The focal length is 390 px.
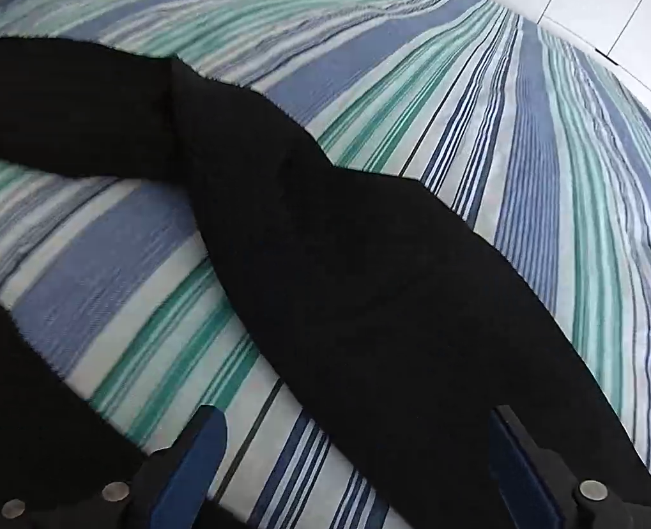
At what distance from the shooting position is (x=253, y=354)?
6.17 inches

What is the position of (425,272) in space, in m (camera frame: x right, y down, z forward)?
(0.049, 0.003, 0.188)

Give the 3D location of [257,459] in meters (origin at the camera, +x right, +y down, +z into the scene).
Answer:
(-0.026, 0.070, 0.129)

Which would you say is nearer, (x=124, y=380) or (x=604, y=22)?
(x=124, y=380)

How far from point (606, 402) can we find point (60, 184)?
33.8cm

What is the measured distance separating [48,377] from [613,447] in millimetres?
269

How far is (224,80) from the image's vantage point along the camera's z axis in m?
0.299

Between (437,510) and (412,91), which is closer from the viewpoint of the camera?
(437,510)

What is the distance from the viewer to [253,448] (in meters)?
0.131

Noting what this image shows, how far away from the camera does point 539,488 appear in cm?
6.3

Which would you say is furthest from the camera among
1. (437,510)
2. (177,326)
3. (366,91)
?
(366,91)

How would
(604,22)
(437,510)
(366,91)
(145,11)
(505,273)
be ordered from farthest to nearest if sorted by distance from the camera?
1. (604,22)
2. (145,11)
3. (366,91)
4. (505,273)
5. (437,510)

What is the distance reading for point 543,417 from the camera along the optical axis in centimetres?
15.1

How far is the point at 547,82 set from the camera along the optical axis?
501mm

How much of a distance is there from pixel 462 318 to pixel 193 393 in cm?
12.4

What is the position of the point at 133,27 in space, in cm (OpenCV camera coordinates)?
(-22.5, -28.3, 35.9)

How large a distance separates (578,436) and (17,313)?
0.905 ft

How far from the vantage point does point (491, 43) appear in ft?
1.857

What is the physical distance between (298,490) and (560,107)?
54.2cm

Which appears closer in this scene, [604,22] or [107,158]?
[107,158]

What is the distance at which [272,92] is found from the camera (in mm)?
292

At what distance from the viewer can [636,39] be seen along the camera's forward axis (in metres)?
1.305
